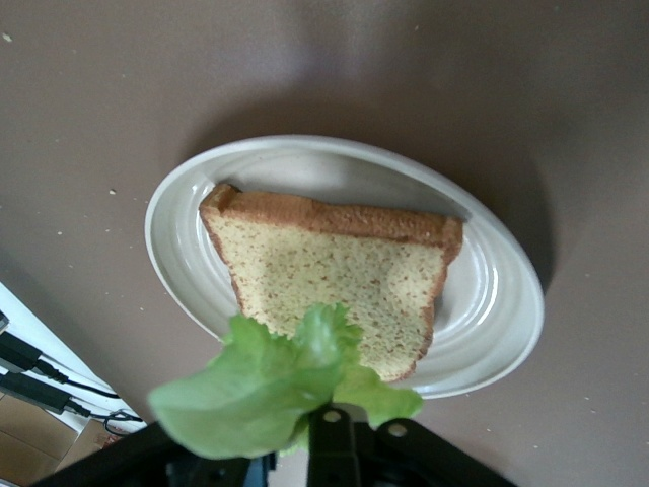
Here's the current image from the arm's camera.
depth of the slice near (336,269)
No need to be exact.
Around 18 cm

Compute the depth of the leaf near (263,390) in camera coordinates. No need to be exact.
Around 13 cm

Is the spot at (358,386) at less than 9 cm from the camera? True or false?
False

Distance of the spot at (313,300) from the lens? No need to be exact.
Around 20 cm

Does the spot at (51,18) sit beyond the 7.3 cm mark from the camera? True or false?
True

